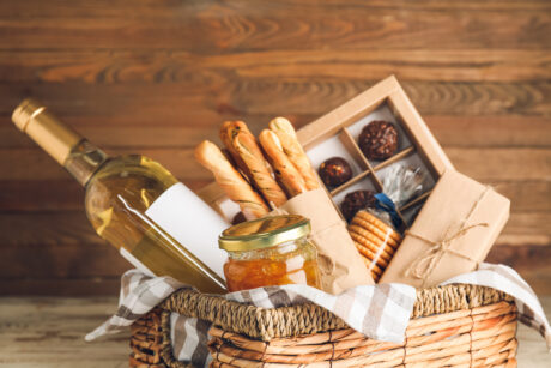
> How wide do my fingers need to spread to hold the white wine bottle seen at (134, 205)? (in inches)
3.3in
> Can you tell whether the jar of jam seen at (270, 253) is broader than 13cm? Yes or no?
no
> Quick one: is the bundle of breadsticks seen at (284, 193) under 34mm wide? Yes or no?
no
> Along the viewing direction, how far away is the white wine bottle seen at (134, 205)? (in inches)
28.4in
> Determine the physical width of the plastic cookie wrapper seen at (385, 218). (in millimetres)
41mm
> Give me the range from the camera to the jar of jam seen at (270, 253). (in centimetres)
60.7cm
